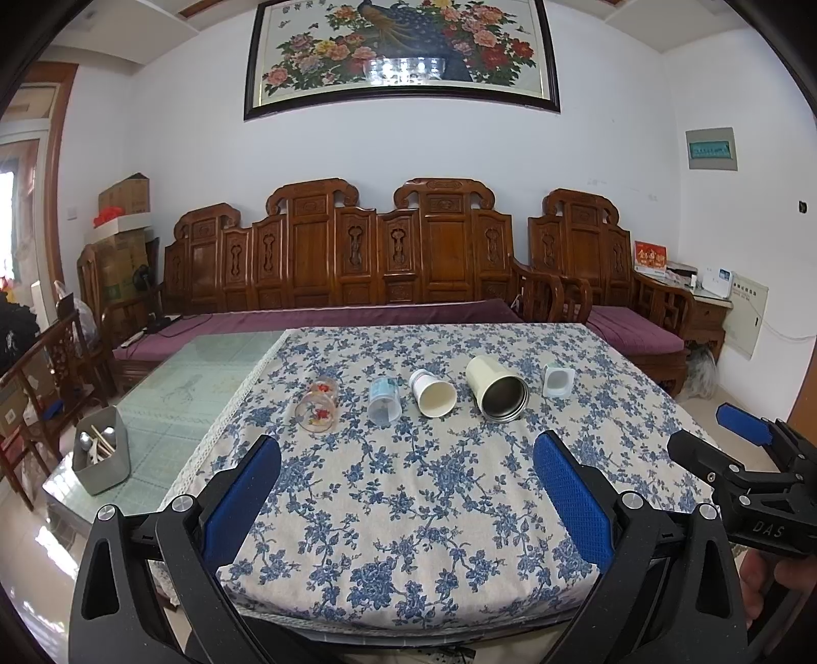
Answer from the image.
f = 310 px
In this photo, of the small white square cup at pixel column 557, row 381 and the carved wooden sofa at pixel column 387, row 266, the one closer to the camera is the small white square cup.
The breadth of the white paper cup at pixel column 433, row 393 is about 91 mm.
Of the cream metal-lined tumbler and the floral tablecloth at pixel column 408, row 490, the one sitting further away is the cream metal-lined tumbler.
